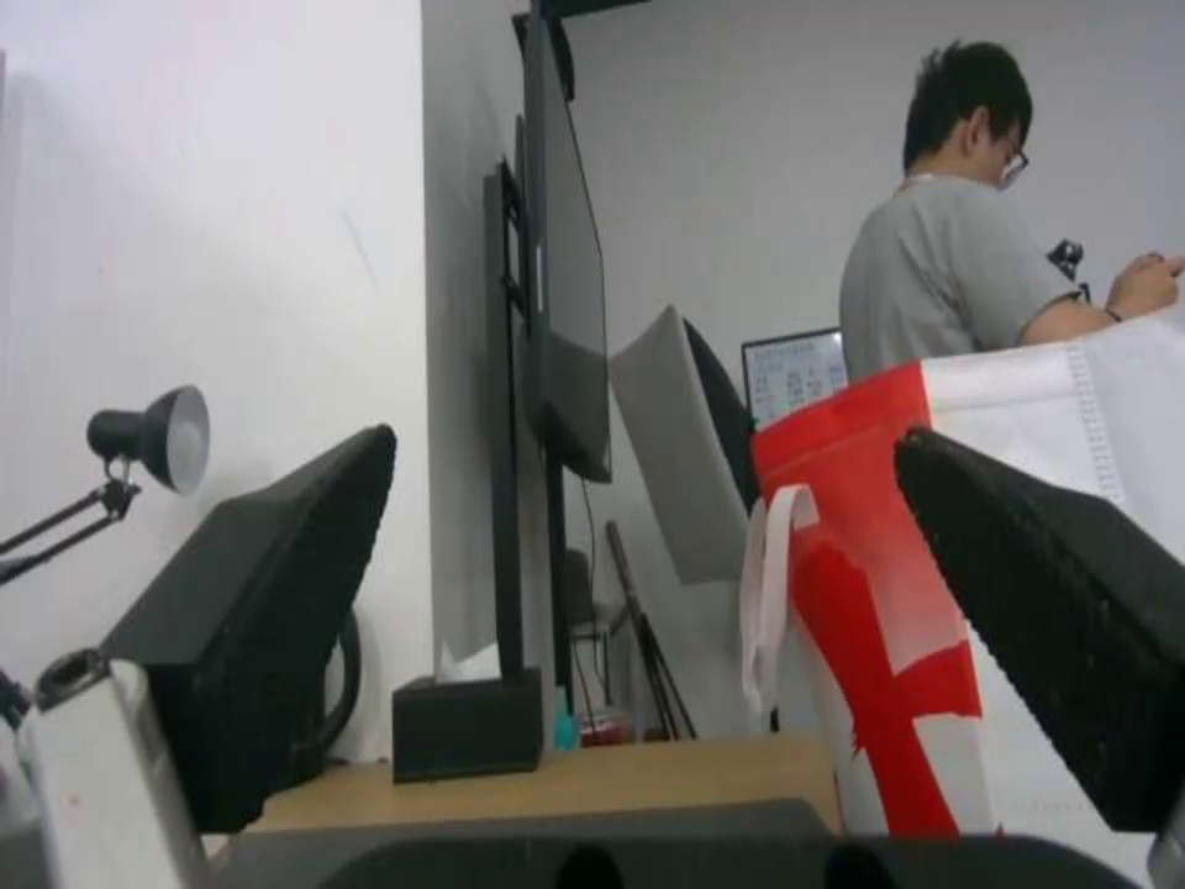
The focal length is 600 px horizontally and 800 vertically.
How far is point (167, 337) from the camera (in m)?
1.12
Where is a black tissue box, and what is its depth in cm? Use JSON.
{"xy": [454, 730], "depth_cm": 83.2}
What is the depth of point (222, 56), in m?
1.18
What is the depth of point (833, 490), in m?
0.37
